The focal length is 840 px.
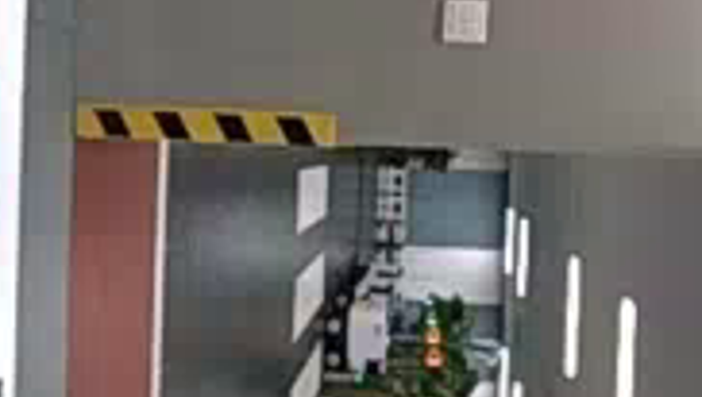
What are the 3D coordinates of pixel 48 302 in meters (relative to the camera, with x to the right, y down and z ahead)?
(-0.828, 0.284, 2.264)

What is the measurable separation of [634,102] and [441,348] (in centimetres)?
551.4

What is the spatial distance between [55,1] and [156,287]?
1.276 metres

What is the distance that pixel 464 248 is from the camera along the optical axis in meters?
7.518

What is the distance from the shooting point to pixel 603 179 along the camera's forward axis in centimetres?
688.1

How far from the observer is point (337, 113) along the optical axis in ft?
7.642

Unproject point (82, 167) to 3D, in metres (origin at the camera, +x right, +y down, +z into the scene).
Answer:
(-0.944, -0.109, 2.893)

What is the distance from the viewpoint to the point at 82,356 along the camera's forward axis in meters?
2.974

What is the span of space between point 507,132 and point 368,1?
0.527 meters

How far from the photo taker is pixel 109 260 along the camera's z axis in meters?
3.029

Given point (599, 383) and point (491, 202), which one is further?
point (491, 202)

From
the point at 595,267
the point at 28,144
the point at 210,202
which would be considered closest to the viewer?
the point at 28,144

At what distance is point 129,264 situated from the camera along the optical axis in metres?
3.091

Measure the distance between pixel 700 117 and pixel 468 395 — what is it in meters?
5.665

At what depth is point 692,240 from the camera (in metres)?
4.851

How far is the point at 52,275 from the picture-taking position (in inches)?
90.01

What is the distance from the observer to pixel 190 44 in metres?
2.347

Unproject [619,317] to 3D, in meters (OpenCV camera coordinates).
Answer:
(1.938, 0.861, 6.241)

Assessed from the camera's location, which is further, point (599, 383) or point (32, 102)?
point (599, 383)

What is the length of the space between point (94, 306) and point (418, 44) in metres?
1.547

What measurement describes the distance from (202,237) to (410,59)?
1733 millimetres

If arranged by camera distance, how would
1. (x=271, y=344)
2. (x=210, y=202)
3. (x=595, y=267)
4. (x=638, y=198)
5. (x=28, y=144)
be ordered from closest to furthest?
1. (x=28, y=144)
2. (x=210, y=202)
3. (x=271, y=344)
4. (x=638, y=198)
5. (x=595, y=267)

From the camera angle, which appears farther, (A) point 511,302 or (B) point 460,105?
(A) point 511,302
